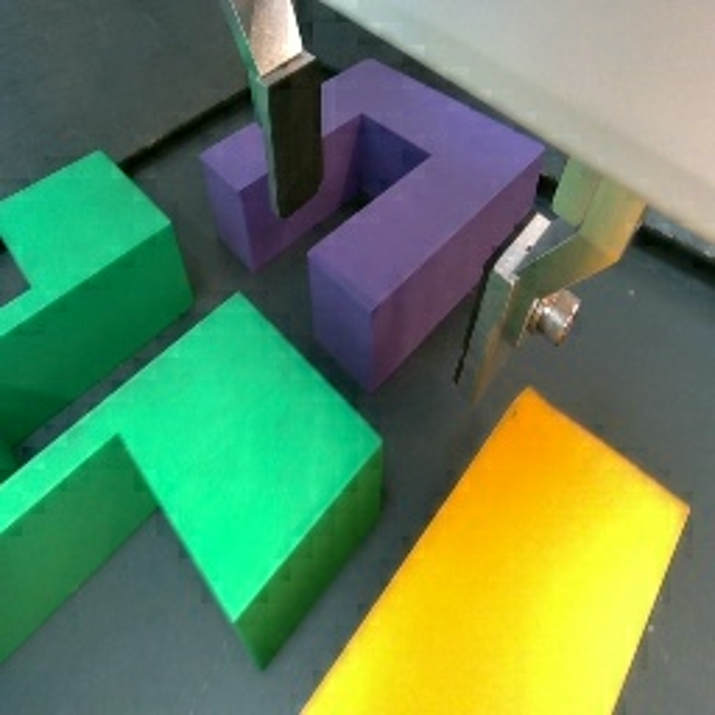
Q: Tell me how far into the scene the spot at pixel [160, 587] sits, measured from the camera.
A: about 12 cm
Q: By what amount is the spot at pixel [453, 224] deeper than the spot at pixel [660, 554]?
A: about 7 cm
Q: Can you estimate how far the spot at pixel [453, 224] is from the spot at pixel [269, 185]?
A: about 7 cm
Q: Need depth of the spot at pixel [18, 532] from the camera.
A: about 10 cm
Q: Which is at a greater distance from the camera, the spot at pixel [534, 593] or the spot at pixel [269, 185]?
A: the spot at pixel [269, 185]
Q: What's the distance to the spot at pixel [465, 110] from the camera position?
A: about 19 cm
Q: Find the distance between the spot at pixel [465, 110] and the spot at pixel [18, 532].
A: about 19 cm
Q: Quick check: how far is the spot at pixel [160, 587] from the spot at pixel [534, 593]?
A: about 10 cm
